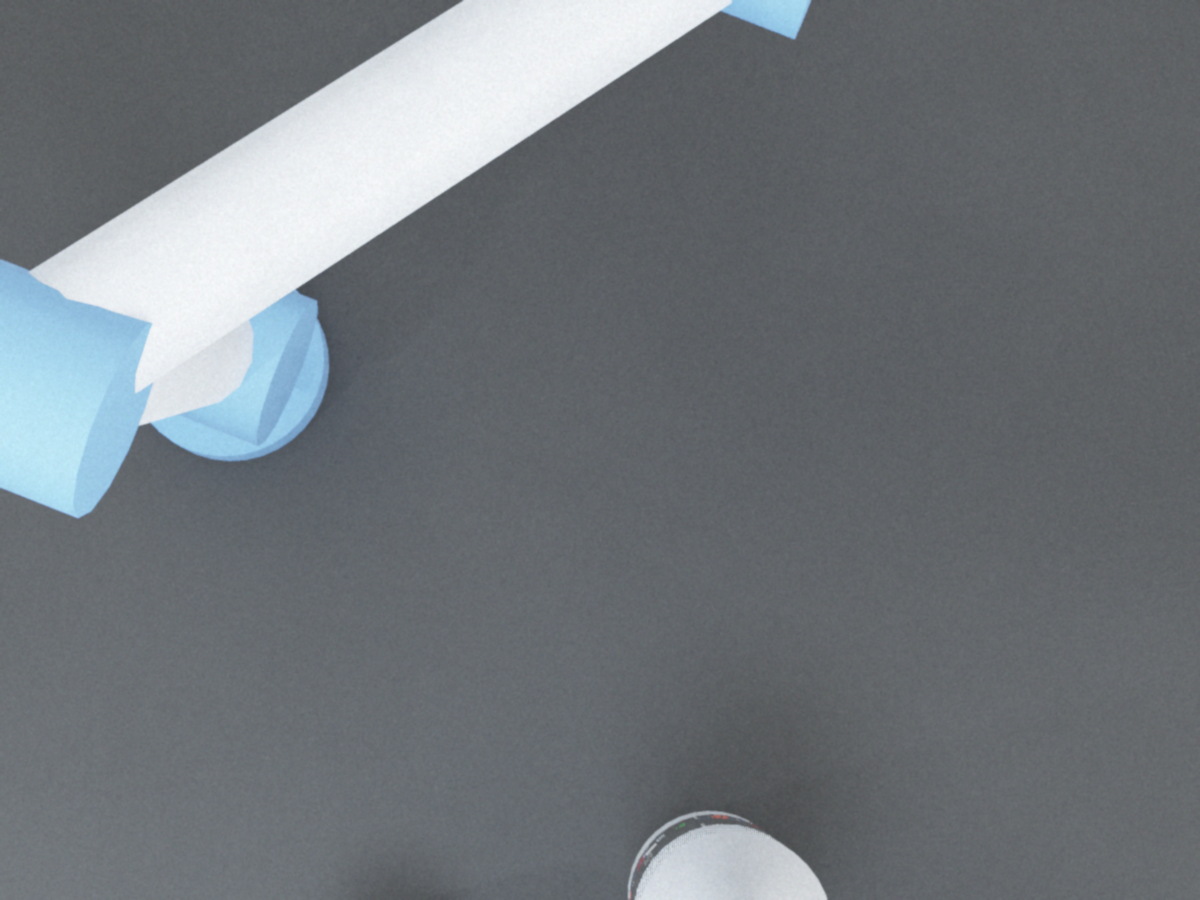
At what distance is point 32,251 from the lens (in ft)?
4.669

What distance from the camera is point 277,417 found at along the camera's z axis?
1347 millimetres

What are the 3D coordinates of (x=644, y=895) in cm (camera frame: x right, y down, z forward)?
(2.0, 19.9, 115.9)

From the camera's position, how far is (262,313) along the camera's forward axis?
1293 mm

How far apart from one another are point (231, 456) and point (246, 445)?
0.044 feet

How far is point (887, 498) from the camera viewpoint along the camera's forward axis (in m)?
1.412

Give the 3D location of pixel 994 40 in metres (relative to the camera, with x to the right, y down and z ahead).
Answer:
(0.218, -0.227, 1.437)

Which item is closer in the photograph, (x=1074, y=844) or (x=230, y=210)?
(x=230, y=210)

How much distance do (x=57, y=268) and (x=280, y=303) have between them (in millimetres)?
329

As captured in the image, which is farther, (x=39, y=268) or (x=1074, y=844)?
(x=1074, y=844)

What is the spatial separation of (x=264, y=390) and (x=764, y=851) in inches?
13.56

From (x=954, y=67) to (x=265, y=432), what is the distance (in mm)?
433

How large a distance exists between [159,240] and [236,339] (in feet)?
0.876

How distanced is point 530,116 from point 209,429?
393mm

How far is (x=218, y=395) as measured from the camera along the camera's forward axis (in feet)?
4.121

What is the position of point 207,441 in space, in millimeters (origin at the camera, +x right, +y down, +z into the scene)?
(-208, -5, 1378)

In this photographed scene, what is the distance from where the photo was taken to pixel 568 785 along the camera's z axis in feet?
4.579

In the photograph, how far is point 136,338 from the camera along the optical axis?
958mm

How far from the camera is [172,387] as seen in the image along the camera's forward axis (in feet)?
3.685

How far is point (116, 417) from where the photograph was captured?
97.6cm
